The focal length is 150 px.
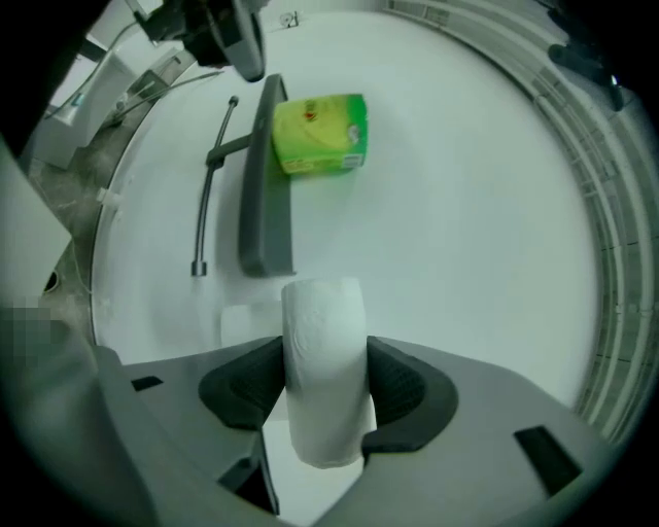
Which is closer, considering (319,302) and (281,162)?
(319,302)

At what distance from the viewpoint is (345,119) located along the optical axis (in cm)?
12.6

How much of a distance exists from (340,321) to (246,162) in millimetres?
146

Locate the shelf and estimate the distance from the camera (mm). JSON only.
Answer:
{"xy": [266, 184], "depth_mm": 112}

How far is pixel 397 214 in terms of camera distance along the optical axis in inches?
7.66

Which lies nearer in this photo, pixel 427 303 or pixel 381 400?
pixel 381 400

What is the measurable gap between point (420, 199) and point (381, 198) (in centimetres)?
5.9

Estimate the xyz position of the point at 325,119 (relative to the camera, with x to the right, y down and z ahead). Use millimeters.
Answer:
(-2, -144, 126)

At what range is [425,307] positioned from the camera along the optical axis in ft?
0.586

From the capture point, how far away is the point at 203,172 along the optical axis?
233 mm

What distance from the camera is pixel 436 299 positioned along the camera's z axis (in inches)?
7.03

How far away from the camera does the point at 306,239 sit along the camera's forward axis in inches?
7.89

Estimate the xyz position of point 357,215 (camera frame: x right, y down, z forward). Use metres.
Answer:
(0.039, -0.060, 0.198)

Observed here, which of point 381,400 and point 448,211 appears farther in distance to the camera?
point 448,211

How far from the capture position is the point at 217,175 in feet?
0.747

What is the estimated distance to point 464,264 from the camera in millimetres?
180

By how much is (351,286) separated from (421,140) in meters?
0.294

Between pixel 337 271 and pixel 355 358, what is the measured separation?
0.412 feet
